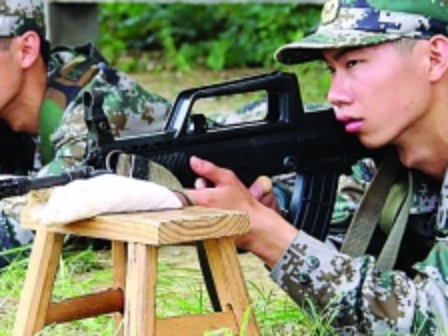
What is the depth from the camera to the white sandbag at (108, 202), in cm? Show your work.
Opposite edges: (35, 212), (176, 192)
Physical size parallel to the image plane ≈ 29.8 cm
Size in pixels = √((176 − 35)² + (212 − 192)²) = 142 px
Focal length ≈ 1440 px
Distance from the camera = focal length × physical size ÷ size in pixels = 1440 × 29.8 ÷ 142 = 302.2 cm
